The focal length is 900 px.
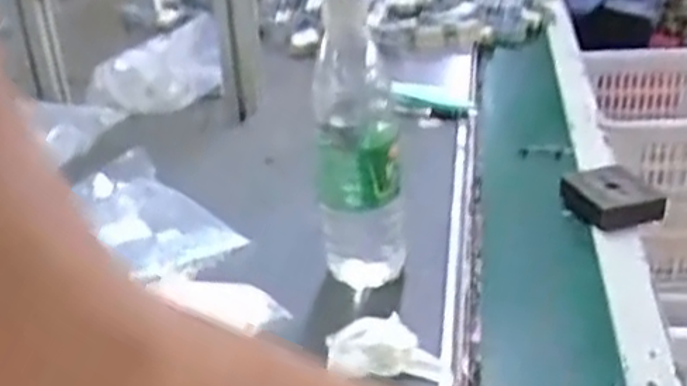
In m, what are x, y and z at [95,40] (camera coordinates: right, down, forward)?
(-0.437, -0.269, 1.575)

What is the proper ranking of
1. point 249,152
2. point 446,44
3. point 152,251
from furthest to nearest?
point 446,44 → point 249,152 → point 152,251

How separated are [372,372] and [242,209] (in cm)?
32.1

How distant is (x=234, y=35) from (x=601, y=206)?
0.425 meters

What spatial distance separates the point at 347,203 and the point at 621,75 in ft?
4.264

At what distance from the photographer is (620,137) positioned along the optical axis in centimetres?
146.9

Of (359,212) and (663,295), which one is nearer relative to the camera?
(359,212)

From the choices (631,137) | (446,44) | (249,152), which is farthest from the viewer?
(631,137)

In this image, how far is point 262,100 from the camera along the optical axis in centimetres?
103.3

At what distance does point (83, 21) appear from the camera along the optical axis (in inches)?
61.76

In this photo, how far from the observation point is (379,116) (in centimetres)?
64.3

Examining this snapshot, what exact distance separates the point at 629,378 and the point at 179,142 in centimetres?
55.6

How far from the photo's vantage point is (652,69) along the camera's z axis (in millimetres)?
1930

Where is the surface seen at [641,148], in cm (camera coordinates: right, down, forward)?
(49.7, -7.4, 151.0)

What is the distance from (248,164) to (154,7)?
61.4cm

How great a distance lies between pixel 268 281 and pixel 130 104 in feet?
1.426

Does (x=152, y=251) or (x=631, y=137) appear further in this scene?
(x=631, y=137)

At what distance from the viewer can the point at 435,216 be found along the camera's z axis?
0.919m

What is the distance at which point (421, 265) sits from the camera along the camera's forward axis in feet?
3.064

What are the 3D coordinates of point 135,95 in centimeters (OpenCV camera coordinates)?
(-24.2, -11.4, 104.3)

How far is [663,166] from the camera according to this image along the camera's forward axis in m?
1.548

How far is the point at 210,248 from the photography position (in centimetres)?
74.4

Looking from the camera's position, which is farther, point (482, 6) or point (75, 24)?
point (75, 24)
